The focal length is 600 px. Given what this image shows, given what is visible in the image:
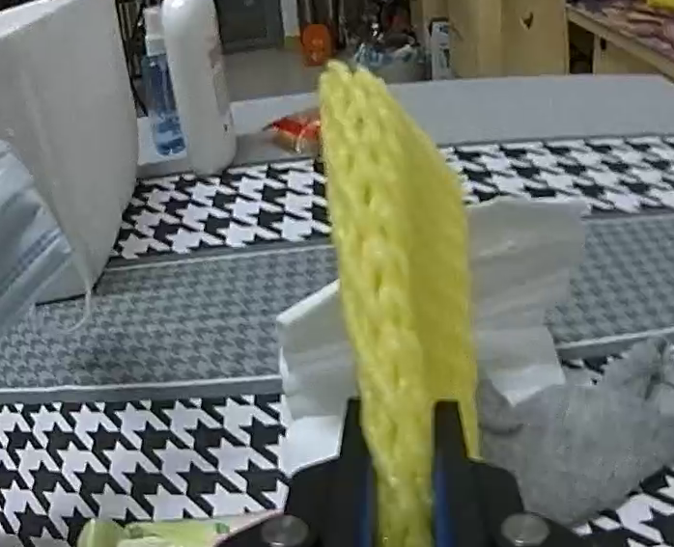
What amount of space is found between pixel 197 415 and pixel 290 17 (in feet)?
12.740

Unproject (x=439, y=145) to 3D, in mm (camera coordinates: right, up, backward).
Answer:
(79, 100, -449)

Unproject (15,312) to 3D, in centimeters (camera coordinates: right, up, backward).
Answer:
(-10.0, -1.2, -16.4)

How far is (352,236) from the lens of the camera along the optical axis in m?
0.114

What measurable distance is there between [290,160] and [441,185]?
12.94 inches

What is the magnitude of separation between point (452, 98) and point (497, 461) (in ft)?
1.367

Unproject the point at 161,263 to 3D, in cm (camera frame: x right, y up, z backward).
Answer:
(-10.7, 0.6, -35.2)

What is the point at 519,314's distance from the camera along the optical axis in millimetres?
209

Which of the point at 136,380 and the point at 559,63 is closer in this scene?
the point at 136,380

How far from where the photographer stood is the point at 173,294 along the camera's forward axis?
12.73 inches

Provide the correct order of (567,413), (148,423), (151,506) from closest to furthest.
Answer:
1. (567,413)
2. (151,506)
3. (148,423)

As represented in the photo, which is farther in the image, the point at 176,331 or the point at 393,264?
the point at 176,331

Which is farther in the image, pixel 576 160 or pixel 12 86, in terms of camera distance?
pixel 576 160

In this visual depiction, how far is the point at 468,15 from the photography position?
176.9cm

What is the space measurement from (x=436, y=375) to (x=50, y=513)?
7.24 inches

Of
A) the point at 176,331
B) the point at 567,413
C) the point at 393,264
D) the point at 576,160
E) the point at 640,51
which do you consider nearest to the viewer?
the point at 393,264

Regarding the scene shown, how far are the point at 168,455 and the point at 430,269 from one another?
0.524 ft

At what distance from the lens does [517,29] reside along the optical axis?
1.192m

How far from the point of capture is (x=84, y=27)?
0.329 metres

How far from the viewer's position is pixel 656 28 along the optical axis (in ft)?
2.527

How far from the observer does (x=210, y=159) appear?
440 mm

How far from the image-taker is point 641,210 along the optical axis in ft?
1.119

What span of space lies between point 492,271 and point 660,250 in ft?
0.552
